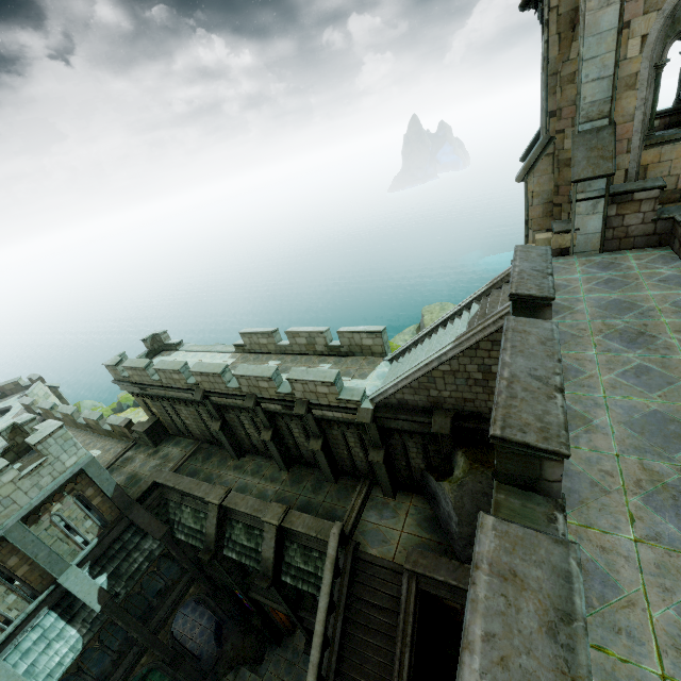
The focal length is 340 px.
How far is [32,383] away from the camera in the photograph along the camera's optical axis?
119 ft

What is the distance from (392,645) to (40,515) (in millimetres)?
14882

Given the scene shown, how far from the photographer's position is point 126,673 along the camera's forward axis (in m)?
16.0

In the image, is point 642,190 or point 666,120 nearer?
point 642,190

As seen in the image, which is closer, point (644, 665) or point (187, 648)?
point (644, 665)

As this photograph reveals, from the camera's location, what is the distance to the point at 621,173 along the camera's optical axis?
911 centimetres

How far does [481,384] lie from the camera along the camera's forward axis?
1022 cm

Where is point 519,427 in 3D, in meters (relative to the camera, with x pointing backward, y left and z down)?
(-3.38, -1.78, 0.86)

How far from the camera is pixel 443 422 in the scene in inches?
438

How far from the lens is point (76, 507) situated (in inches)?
608

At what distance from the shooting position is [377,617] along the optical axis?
478 inches

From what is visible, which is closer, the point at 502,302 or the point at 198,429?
the point at 502,302

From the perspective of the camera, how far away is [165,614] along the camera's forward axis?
17.7 meters

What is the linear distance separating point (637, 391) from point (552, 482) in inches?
130

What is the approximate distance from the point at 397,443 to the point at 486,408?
4098mm

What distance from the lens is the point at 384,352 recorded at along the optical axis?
15.3 meters

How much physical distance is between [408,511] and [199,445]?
44.1ft

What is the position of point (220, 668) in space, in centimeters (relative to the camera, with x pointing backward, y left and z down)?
(-1967, 692, 1896)

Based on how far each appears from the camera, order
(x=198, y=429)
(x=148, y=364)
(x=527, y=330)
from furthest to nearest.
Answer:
1. (x=198, y=429)
2. (x=148, y=364)
3. (x=527, y=330)

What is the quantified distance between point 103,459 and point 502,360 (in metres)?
27.0

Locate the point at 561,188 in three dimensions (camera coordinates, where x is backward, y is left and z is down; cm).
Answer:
(-1036, -672, -461)

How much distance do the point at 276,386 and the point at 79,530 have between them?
11409 mm

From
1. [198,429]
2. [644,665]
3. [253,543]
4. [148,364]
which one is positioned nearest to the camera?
[644,665]
